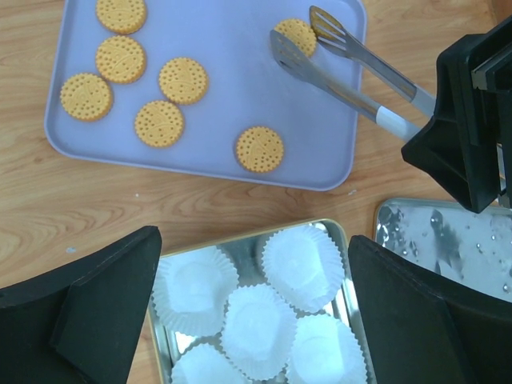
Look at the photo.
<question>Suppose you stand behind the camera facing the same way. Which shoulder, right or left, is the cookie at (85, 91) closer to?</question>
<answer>left</answer>
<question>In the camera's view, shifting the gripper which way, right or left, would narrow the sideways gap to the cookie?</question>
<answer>left</answer>
